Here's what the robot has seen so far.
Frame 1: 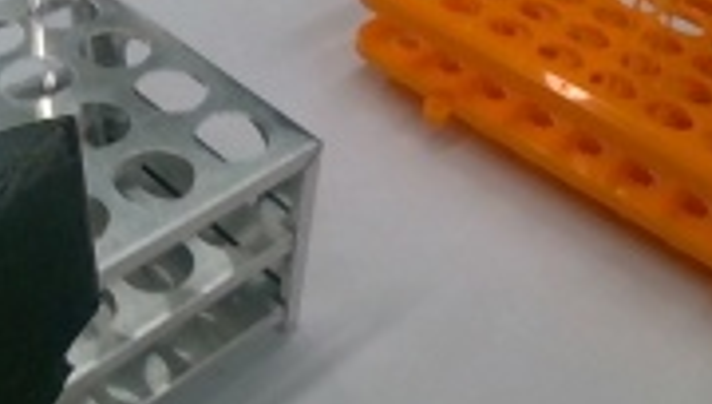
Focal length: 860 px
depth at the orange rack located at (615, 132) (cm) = 28.9
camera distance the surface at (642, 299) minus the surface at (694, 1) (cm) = -6.5
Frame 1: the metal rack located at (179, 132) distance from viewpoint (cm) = 21.5
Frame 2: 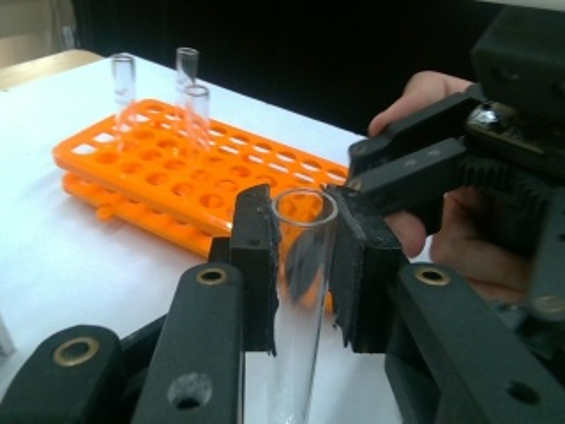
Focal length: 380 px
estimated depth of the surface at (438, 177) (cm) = 15.2
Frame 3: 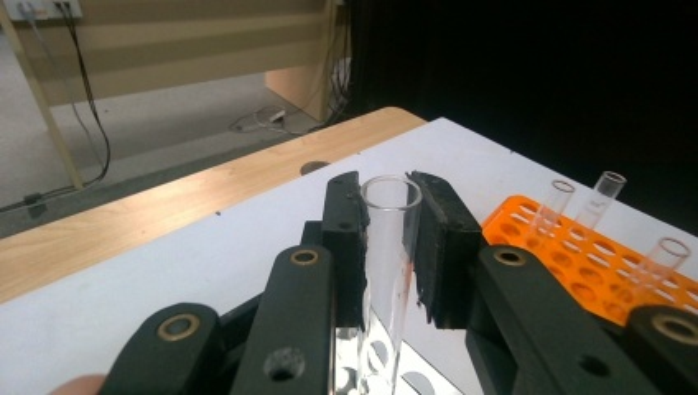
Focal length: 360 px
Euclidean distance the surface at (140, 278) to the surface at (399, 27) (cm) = 127.9
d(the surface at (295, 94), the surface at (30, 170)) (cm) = 124.3
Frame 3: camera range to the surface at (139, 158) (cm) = 153.9
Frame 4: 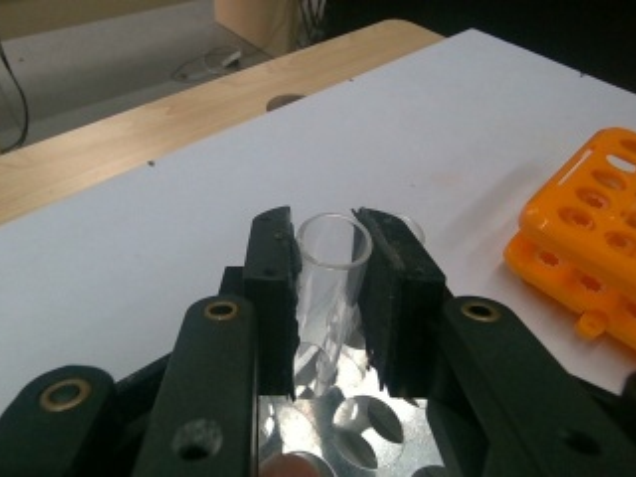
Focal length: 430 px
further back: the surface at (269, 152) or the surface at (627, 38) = surface at (627, 38)
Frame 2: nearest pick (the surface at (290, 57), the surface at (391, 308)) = surface at (391, 308)
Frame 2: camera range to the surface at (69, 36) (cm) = 152.8
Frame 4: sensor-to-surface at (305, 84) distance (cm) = 42.3
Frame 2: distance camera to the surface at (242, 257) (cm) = 8.0
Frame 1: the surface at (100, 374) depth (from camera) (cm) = 20.7
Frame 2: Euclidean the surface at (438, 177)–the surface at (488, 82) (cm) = 3.7
